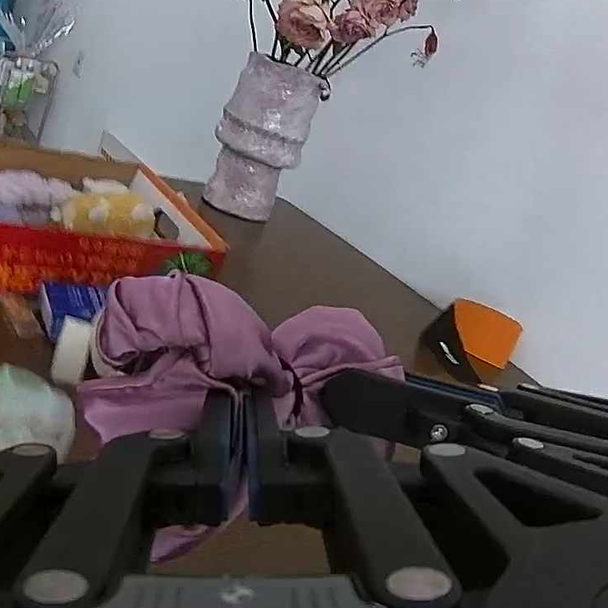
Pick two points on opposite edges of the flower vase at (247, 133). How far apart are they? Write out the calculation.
True size ~ 13.0 cm
Endpoints: (218, 123), (300, 153)
Size in the image = sqrt((300 - 218)**2 + (153 - 123)**2) = 87 px
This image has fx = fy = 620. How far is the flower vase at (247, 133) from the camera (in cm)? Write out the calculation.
Distance from the camera = focal length * true size / size in the image = 620 * 13.0 / 87 = 92.6 cm
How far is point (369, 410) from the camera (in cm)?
16.3
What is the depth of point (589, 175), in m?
0.720
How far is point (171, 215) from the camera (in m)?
0.660
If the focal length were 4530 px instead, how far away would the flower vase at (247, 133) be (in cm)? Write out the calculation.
Distance from the camera = focal length * true size / size in the image = 4530 * 13.0 / 87 = 676.9 cm
